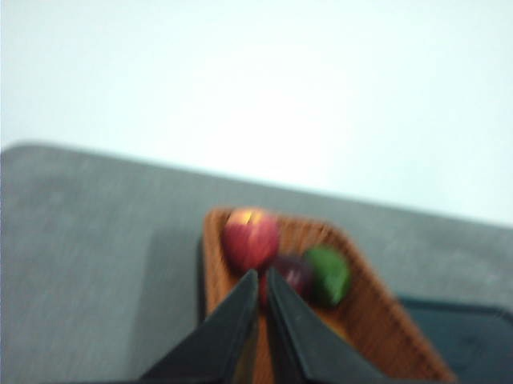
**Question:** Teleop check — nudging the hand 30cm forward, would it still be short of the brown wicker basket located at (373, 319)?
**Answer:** No.

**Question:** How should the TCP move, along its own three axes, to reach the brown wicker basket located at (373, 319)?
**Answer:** Right 11.3cm, then down 18.5cm, then forward 20.3cm.

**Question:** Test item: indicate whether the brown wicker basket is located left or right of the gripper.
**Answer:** Right.

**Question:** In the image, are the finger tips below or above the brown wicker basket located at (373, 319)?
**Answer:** Above.

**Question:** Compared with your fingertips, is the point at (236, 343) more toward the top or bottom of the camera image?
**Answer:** Bottom.

